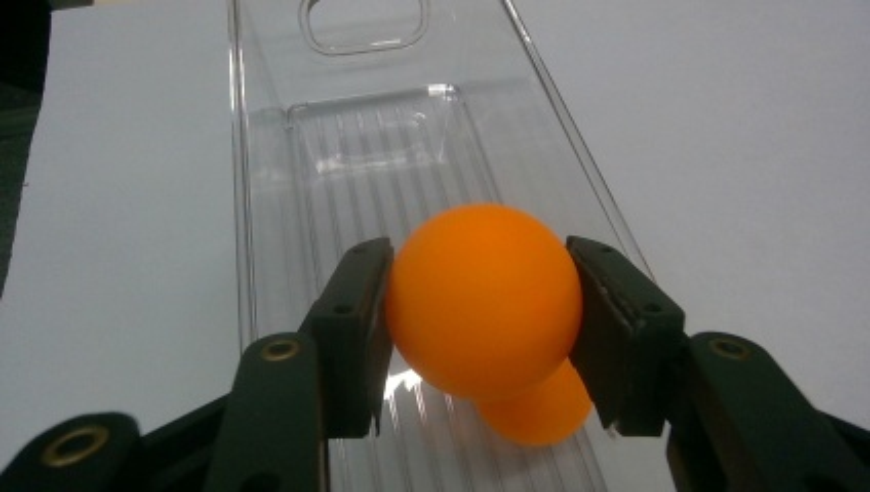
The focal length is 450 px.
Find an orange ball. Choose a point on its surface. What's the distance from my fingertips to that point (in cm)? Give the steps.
Where the fingertips would meet: pixel (473, 275), depth ~ 11.4 cm
Orange ball: pixel (485, 298), depth ~ 7.1 cm
Ahead = object depth - fingertip depth = 7.1 - 11.4 = -4.3 cm
Right of the fingertips ~ -0.2 cm
Down from the fingertips ~ 0.1 cm
Total distance = sqrt(ahead**2 + right**2 + down**2) = sqrt((-4.3)**2 + (-0.2)**2 + 0.1**2) = 4.3 cm
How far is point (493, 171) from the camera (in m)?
0.219
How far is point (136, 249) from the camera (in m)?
0.196
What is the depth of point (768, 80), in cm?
25.5
